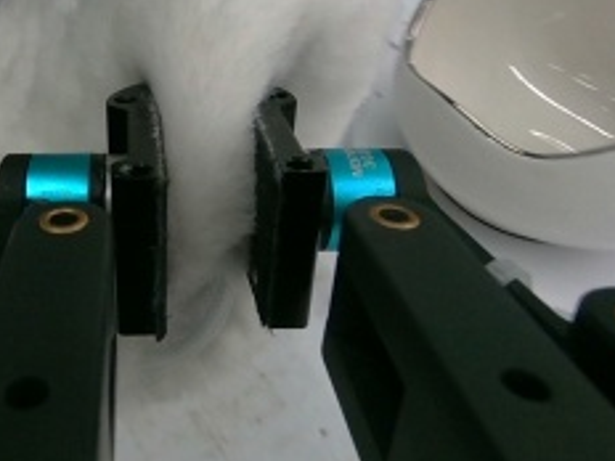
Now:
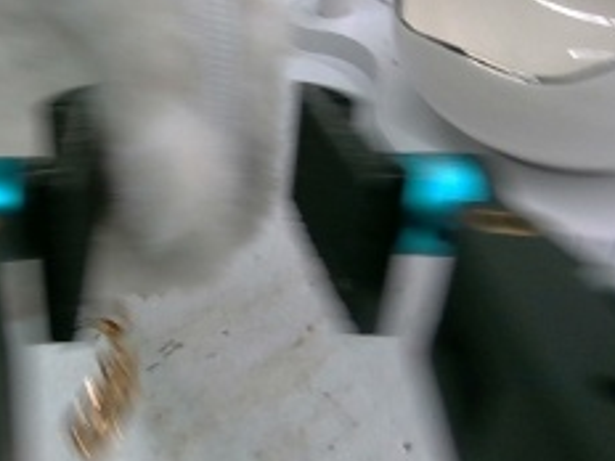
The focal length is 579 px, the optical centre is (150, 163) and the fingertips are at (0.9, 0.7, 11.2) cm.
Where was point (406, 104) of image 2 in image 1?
[379, 132]
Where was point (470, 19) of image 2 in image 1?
[460, 78]
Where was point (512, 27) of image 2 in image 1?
[491, 95]
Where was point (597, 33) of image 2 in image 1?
[561, 121]
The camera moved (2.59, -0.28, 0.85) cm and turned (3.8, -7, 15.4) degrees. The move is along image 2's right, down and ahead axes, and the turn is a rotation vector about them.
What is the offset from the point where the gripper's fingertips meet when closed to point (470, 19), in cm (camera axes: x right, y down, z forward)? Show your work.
In image 1: (460, 78)
Lens distortion: small
Corrected for the turn = (460, 78) rotated by (-3.8, 7, -15.4) degrees = (520, 18)
Disparity in x = 520 − 470 = 50 px
Pixels from centre = 520 − 150 = 370 px
Depth = (focal length × move right − pixels from centre × move ahead) ÷ disparity = (579 × 2.59 − 370 × 0.85) ÷ 50 = (1499.61 − 314.5) ÷ 50 = 1185.11 ÷ 50 = 23.7 cm
Right of the camera ≈ 13.2 cm
Down from the camera ≈ -6.0 cm
From the fingertips = (right, down, depth) − fingertips = (13.2, -6.0, 23.7) − (0.9, 0.7, 11.2) = (12.3, -6.7, 12.5) cm
Between the fingers? no
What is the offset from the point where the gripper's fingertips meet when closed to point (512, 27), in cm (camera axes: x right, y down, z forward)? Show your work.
In image 1: (491, 95)
Lens distortion: small
Corrected for the turn = (491, 95) rotated by (-3.8, 7, -15.4) degrees = (560, 25)
Disparity in x = 560 − 512 = 48 px
Pixels from centre = 560 − 150 = 410 px
Depth = (focal length × move right − pixels from centre × move ahead) ÷ disparity = (579 × 2.59 − 410 × 0.85) ÷ 48 = (1499.61 − 348.5) ÷ 48 = 1151.11 ÷ 48 = 24.0 cm
Right of the camera ≈ 15.2 cm
Down from the camera ≈ -5.7 cm
From the fingertips = (right, down, depth) − fingertips = (15.2, -5.7, 24.0) − (0.9, 0.7, 11.2) = (14.3, -6.4, 12.8) cm
Between the fingers? no
